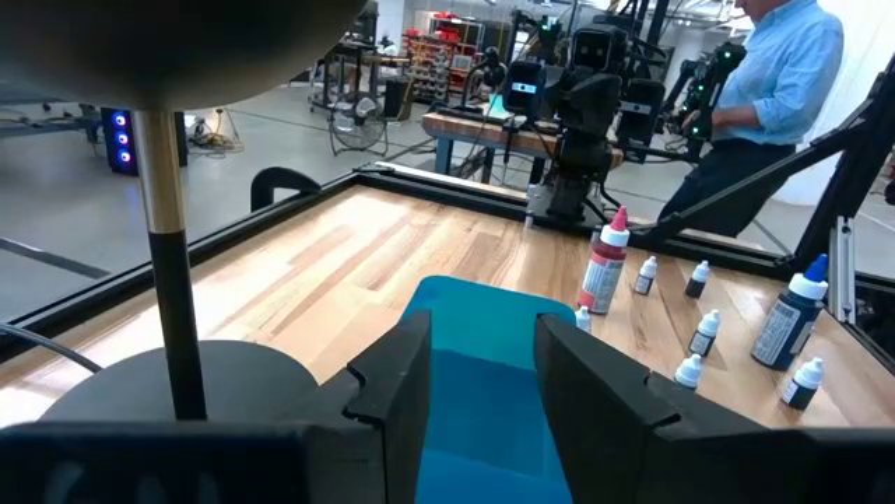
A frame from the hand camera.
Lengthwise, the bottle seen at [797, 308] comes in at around 121 millimeters.
